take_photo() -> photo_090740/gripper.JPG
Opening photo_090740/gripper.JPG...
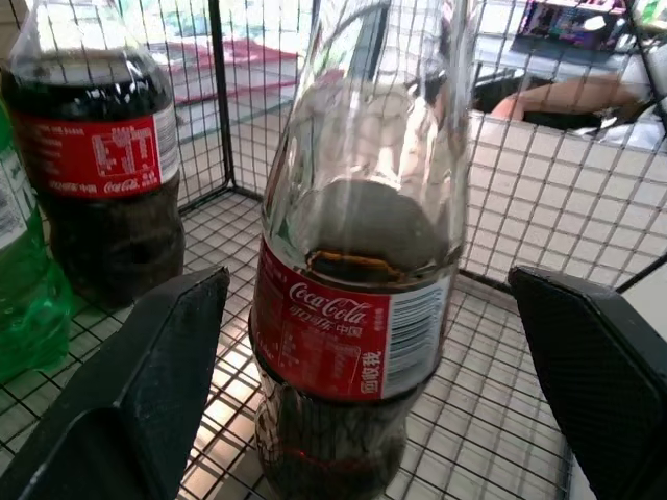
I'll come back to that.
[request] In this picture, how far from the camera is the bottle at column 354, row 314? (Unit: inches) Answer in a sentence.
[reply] That's 3.5 inches.
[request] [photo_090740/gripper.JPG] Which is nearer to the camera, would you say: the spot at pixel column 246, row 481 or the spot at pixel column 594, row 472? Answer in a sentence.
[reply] The nearer one is the spot at pixel column 594, row 472.
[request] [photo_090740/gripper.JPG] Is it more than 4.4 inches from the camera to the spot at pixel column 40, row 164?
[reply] Yep
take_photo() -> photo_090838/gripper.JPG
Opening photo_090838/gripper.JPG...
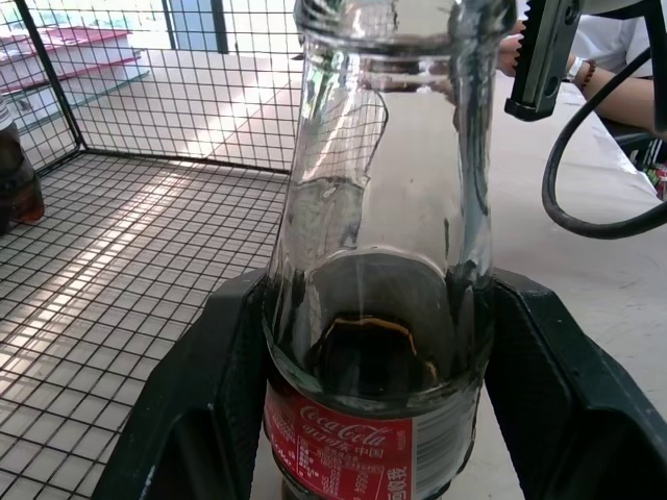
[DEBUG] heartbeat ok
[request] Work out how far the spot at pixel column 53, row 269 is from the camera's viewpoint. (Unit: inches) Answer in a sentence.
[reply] I'd estimate 9.7 inches.
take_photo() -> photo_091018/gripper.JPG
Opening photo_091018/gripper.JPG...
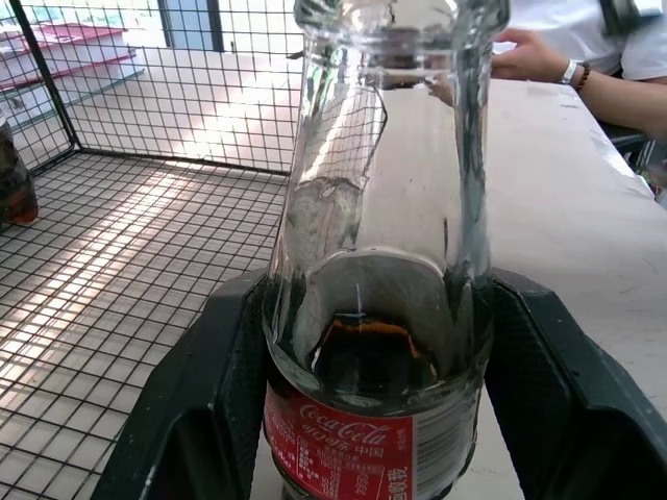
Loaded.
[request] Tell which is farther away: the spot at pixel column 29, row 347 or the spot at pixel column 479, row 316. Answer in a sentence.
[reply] The spot at pixel column 29, row 347, it's more distant.
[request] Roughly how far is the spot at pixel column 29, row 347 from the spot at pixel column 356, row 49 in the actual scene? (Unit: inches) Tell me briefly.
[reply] Approximately 8.7 inches.
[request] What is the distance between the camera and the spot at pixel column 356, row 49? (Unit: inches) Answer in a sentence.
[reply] The camera is 2.6 inches from the spot at pixel column 356, row 49.
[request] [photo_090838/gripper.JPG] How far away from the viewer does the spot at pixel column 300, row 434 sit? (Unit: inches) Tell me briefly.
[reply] About 3.0 inches.
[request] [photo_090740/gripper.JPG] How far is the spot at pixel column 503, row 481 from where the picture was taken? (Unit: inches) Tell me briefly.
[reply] 6.2 inches.
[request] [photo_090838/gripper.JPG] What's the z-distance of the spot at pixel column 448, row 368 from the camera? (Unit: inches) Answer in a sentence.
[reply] It's 2.8 inches away.
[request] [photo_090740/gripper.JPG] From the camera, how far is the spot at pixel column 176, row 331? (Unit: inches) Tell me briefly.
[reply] Approximately 2.8 inches.
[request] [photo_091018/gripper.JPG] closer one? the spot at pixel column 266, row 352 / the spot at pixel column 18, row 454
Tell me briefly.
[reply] The spot at pixel column 266, row 352, it seems.
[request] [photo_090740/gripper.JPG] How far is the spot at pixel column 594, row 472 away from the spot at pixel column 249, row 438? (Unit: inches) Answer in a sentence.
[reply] It's about 5.0 inches.
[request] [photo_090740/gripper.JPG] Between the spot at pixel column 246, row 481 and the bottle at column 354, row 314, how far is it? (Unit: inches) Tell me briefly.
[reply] Looks like 3.9 inches.
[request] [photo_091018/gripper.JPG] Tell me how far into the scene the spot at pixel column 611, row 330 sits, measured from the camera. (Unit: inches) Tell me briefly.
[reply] Estimated at 8.2 inches.
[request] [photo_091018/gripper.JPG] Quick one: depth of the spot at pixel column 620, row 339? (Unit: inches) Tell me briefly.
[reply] Roughly 8.1 inches.
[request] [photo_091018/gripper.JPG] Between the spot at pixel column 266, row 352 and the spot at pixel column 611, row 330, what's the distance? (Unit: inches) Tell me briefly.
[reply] roughly 8.0 inches
